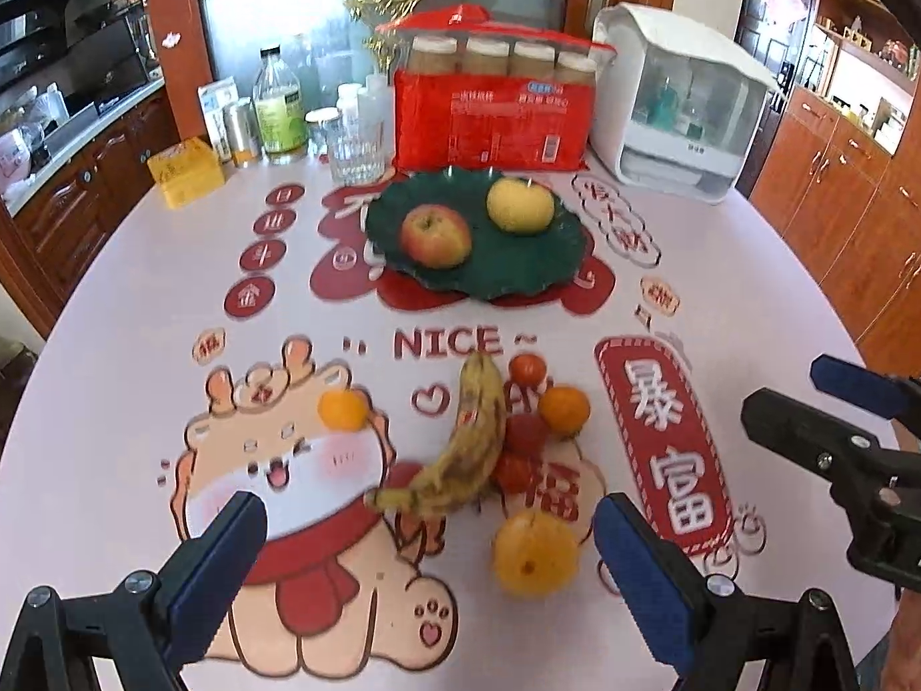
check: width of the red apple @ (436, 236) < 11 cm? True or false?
true
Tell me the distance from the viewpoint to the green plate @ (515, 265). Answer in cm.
39.8 cm.
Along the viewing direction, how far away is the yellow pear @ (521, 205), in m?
The depth is 0.384 m.
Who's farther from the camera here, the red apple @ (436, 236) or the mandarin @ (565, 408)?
the red apple
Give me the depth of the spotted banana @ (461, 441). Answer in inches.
9.7 in, roughly.
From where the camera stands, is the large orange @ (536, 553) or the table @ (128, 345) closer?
I'd say the large orange.
